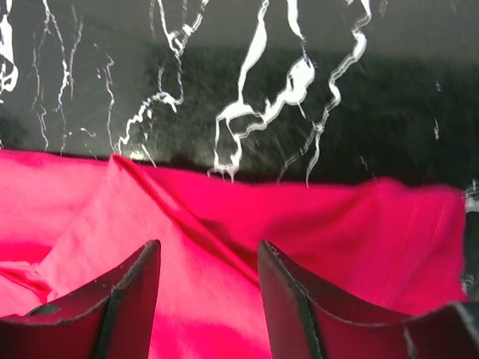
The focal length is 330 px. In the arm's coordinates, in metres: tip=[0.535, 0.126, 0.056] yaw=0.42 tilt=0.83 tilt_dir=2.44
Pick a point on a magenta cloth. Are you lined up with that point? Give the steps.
Magenta cloth: at (32, 225)
Where the gripper would land if it went straight down: (227, 236)
Offset right in the picture ≈ -0.173 m
Offset up in the picture ≈ -0.012 m, ignoring height (the point only appears above the landing spot because of the viewpoint)
Picture right, in the arm's axes = (cos(yaw), sin(yaw)) = (cos(0.42), sin(0.42)) = (0.913, 0.408)
Picture up, in the arm's axes = (-sin(yaw), cos(yaw)) = (-0.408, 0.913)
Move = offset right × picture right + offset up × picture up = -0.173 × (0.913, 0.408) + (-0.012) × (-0.408, 0.913) = (-0.153, -0.082) m
Target = tip + move = (0.535, 0.126) + (-0.153, -0.082) = (0.382, 0.044) m
Distance to move = √((-0.153)² + (-0.082)²) = 0.174 m
Lined up (within 0.02 m)? 0.174 ≥ 0.02, so no
